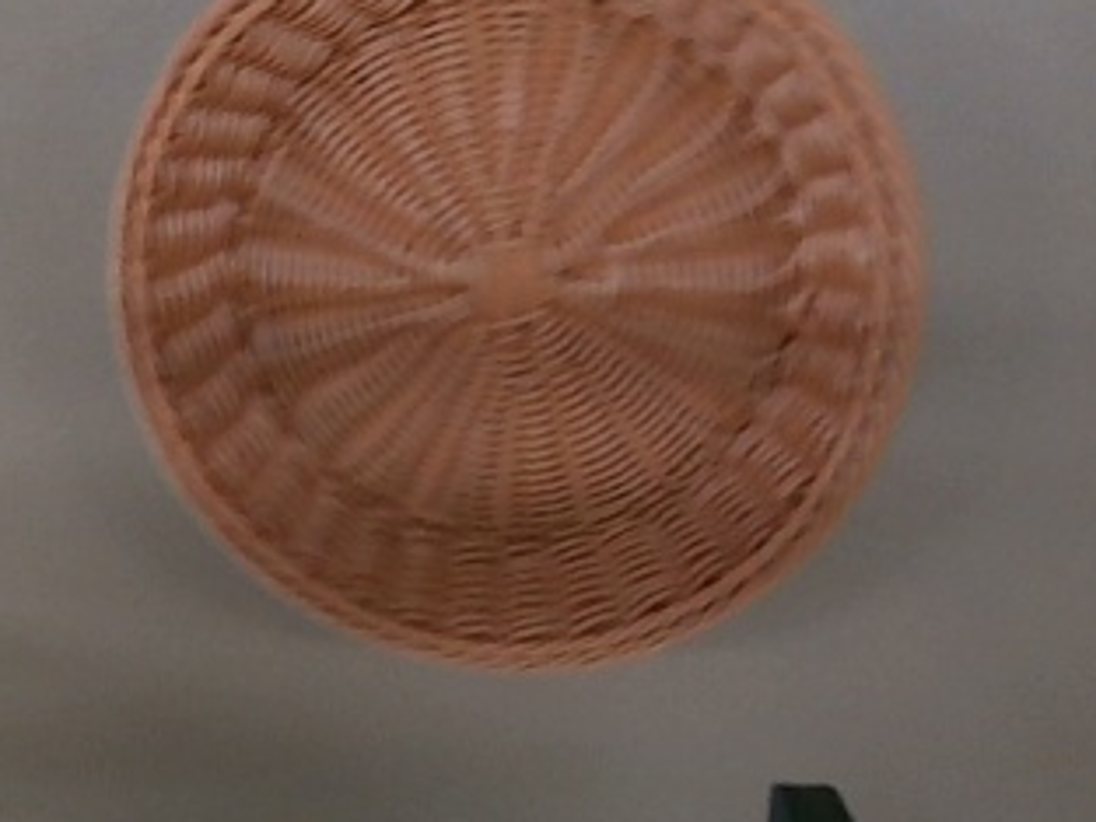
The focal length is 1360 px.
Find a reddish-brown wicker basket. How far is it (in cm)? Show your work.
Pixel: (519, 225)
Opposite edges: (120, 271), (919, 271)
Size in pixels = 919 - 120 = 799 px
True size: about 28.9 cm
Distance from the camera = focal length * true size / size in pixels = 1360 * 28.9 / 799 = 49.2 cm
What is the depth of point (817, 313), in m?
0.51
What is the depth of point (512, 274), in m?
0.54
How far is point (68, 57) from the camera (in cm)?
54.1
